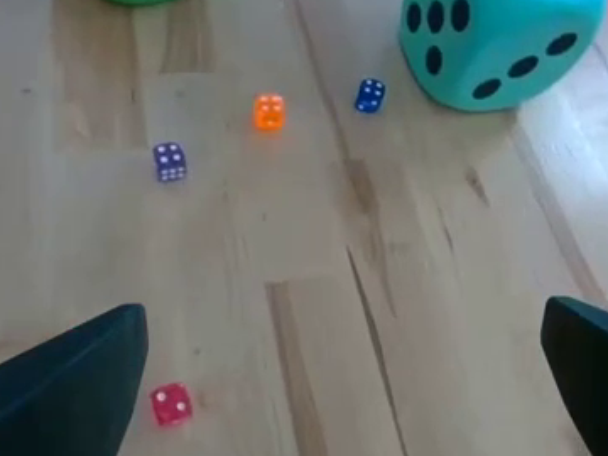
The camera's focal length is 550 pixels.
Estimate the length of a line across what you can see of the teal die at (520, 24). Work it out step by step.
Real span ~ 10.7 cm
Edges: (401, 24), (600, 24)
Span in the image = 600 - 401 = 199 px
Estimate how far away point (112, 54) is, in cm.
29.6
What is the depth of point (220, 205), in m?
0.27
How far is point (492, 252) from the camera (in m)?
0.29
